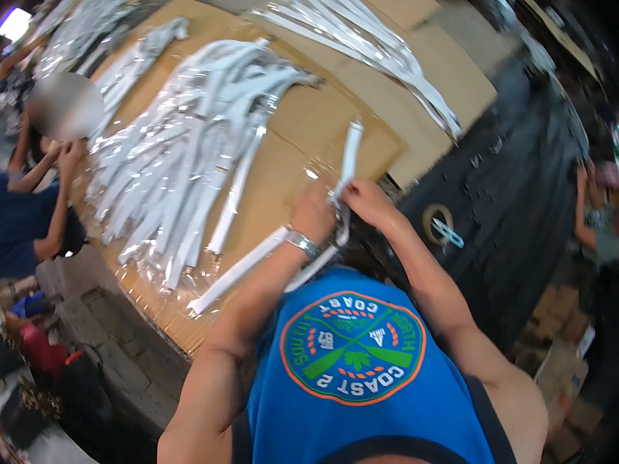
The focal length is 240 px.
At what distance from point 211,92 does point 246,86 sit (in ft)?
0.24

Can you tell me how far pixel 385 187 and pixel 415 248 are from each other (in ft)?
0.74

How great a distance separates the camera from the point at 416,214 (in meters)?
0.60

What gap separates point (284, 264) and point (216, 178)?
253 mm

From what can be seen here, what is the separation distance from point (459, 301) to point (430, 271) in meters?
0.07

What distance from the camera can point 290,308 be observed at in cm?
34.6

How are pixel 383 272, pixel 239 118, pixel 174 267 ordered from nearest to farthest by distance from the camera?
pixel 239 118
pixel 174 267
pixel 383 272

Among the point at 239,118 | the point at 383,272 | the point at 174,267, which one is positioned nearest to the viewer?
the point at 239,118

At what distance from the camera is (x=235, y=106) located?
0.41 m

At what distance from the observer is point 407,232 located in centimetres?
36.9

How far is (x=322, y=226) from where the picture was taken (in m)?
0.41

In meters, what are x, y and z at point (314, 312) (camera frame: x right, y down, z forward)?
(0.008, 0.116, 0.331)

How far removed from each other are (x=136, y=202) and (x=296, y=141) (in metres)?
0.40

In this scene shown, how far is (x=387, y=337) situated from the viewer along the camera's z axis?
0.28 meters

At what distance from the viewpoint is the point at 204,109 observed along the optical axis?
0.38m

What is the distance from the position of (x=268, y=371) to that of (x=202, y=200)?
383mm

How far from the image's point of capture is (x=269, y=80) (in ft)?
1.40

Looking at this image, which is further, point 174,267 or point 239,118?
point 174,267

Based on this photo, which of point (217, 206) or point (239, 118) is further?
point (217, 206)

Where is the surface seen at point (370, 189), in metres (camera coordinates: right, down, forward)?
(0.111, -0.077, 0.420)

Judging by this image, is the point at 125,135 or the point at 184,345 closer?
the point at 125,135

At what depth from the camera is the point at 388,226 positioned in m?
0.38

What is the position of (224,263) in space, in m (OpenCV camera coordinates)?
(-0.190, 0.070, 0.510)
